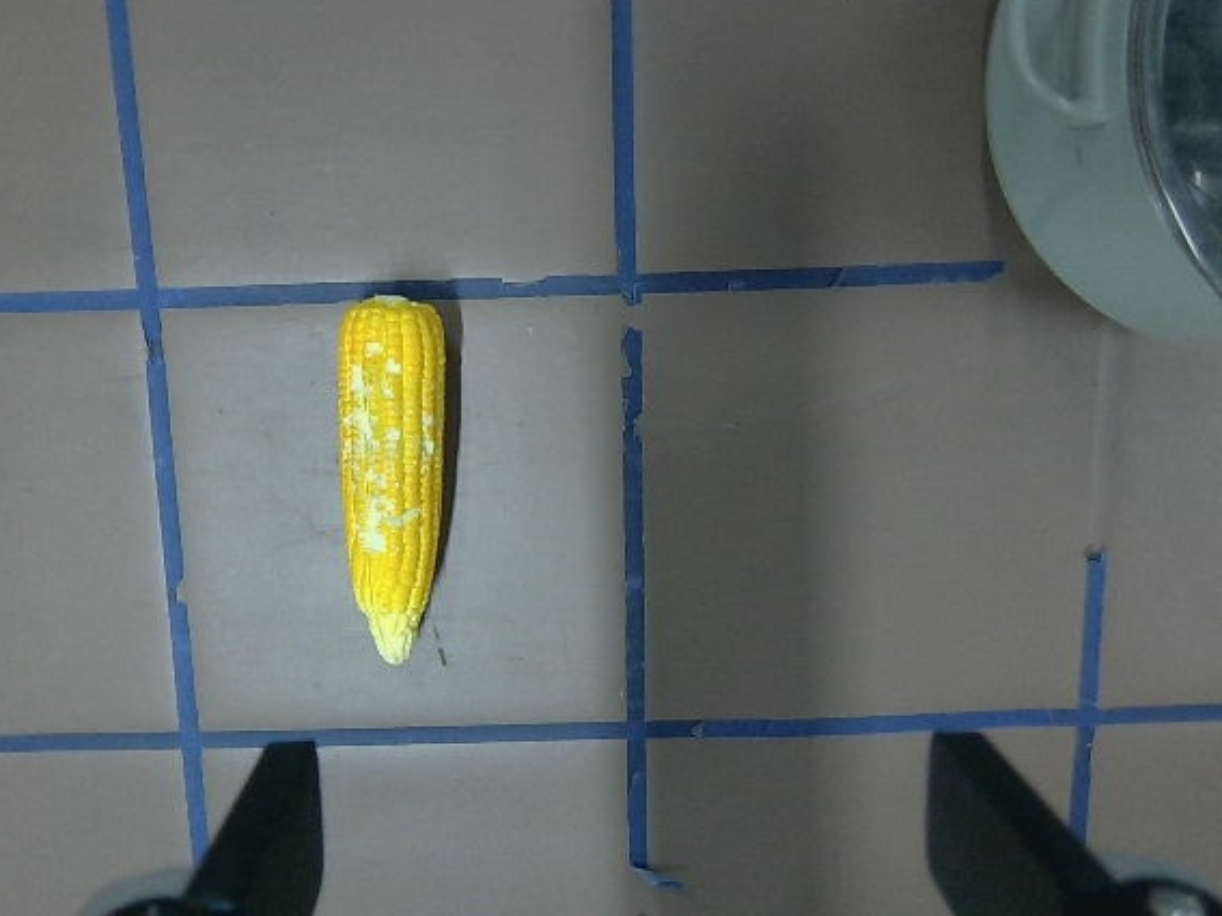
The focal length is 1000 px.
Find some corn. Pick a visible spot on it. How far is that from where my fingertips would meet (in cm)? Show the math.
Where the fingertips would meet: at (615, 761), depth: about 16.0 cm
Corn: at (391, 404), depth: about 45.3 cm
Forward = object depth - fingertip depth = 45.3 - 16.0 = 29.3 cm
Right of the fingertips: about -7.9 cm
Down from the fingertips: about -5.7 cm
Distance = sqrt(forward^2 + right^2 + down^2) = sqrt(29.3^2 + (-7.9)^2 + (-5.7)^2) = 30.9 cm
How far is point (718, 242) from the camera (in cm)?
48.7
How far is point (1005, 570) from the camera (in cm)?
51.7
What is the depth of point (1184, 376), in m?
0.497
